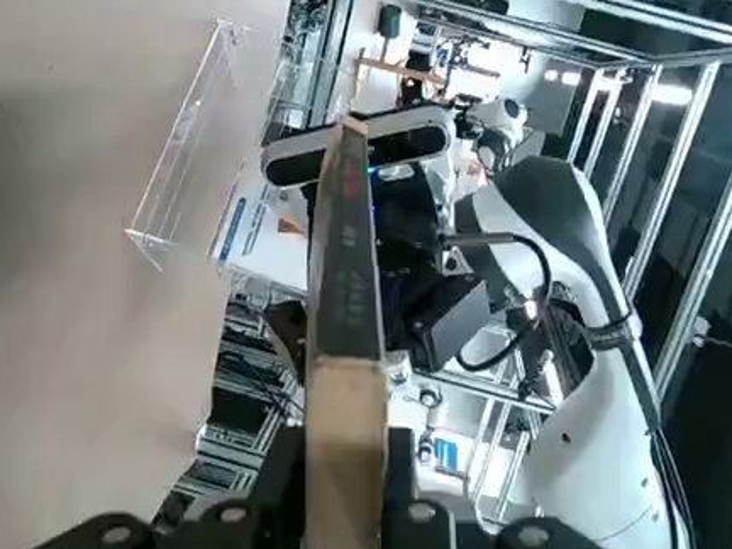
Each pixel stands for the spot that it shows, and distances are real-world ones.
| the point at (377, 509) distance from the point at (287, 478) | 0.8 in. |
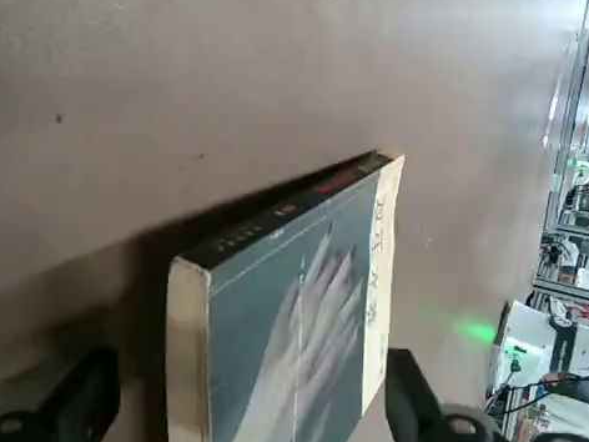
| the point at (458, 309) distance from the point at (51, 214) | 24.1 in. |
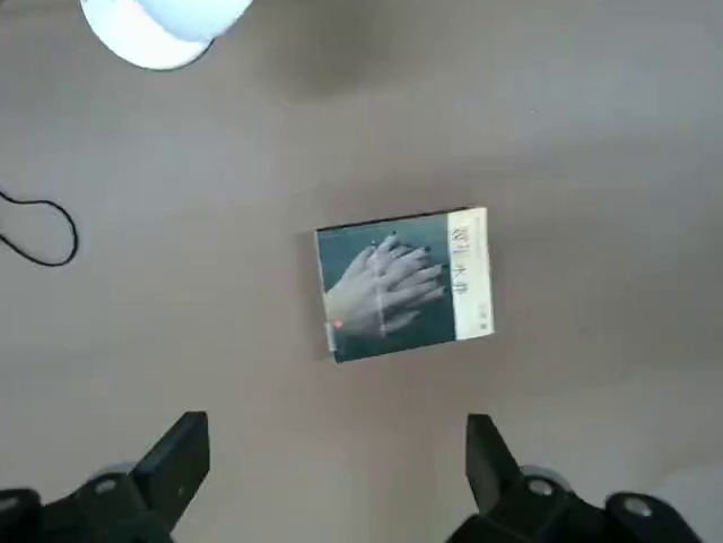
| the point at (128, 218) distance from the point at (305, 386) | 11.7 in. |
